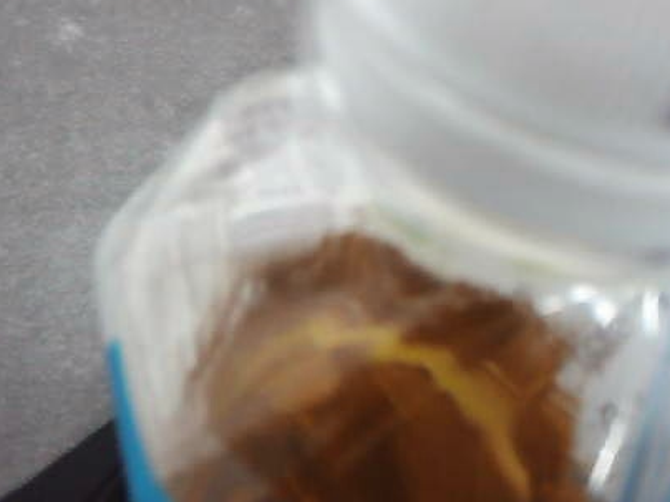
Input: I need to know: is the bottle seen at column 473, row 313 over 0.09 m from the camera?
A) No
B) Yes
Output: B)
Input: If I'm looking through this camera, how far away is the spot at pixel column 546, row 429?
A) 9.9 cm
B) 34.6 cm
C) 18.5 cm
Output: A)
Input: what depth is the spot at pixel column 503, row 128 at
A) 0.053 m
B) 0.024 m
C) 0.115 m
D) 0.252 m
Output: D)
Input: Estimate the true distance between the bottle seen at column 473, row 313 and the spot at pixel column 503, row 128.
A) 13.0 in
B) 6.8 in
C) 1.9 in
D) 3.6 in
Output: D)
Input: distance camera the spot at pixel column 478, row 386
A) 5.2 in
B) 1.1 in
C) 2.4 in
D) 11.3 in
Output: A)
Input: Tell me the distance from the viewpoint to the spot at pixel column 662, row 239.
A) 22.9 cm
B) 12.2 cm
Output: A)
